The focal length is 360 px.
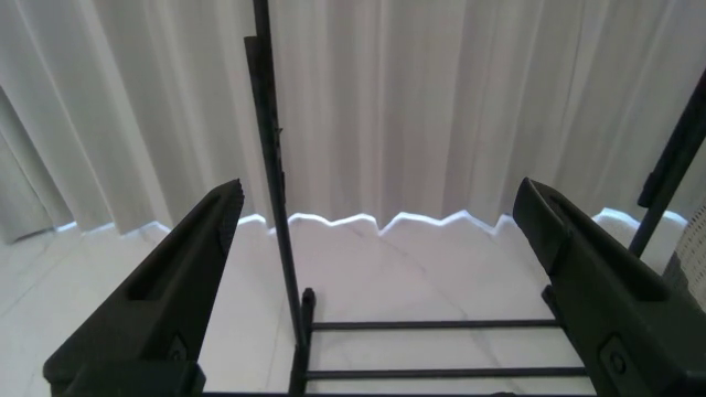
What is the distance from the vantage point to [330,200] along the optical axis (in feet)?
4.435

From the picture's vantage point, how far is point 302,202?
1.384 meters

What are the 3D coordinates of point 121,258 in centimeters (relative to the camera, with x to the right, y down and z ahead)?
(-79.3, 19.8, 122.3)

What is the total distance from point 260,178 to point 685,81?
142.6cm

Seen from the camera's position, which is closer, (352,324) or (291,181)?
(352,324)

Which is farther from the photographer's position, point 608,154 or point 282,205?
point 608,154

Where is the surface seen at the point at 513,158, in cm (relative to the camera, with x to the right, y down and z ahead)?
(56.8, -15.1, 125.6)

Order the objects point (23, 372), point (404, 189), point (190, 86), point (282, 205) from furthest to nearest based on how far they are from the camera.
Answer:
point (404, 189)
point (190, 86)
point (23, 372)
point (282, 205)

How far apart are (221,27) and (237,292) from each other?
798 mm

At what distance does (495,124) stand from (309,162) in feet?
2.145

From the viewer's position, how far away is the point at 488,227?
1364 millimetres

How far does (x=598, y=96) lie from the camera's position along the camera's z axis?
1.136m

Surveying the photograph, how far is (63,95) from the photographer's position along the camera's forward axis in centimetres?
109.0

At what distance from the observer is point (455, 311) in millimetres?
1035

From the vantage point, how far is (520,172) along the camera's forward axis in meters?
1.284

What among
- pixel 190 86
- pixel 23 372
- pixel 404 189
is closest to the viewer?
pixel 23 372

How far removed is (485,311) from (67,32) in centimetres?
145.4

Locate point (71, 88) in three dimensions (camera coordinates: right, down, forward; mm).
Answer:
(-868, -348, 1090)

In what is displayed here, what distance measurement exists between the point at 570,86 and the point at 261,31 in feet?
3.351

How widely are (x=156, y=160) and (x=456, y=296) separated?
3.587 feet

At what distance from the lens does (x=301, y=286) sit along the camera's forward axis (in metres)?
1.124

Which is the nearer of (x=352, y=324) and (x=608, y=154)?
(x=352, y=324)

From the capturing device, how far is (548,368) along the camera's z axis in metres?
0.863
